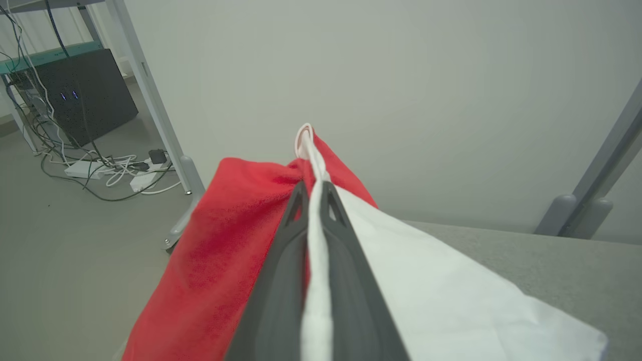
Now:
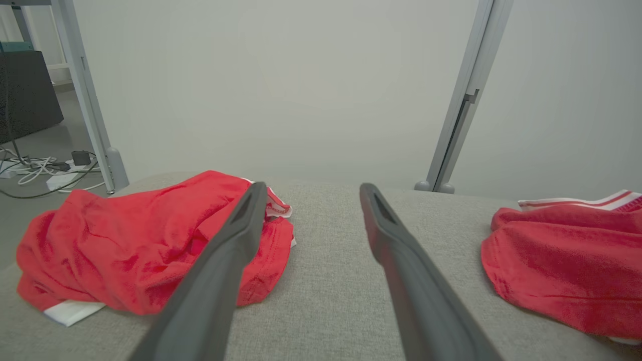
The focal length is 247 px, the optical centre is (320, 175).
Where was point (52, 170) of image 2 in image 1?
[133, 170]
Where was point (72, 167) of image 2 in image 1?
[151, 166]
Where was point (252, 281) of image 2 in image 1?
out of view
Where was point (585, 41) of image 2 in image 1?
out of view
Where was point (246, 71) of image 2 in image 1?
[329, 63]
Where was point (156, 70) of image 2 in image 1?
[222, 71]
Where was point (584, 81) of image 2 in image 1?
out of view
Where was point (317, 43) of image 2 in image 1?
[432, 13]
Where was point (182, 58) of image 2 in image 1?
[251, 53]
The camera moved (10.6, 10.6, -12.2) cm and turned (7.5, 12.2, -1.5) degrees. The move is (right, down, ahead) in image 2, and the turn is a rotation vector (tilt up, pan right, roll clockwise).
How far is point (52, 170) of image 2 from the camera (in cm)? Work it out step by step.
Same point in image 1: (133, 170)
Lens distortion: too large to triangulate
Estimated depth ≈ 103.6 cm
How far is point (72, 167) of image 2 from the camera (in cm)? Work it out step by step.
Same point in image 1: (151, 166)
Lens distortion: too large to triangulate
Estimated depth ≈ 106.4 cm
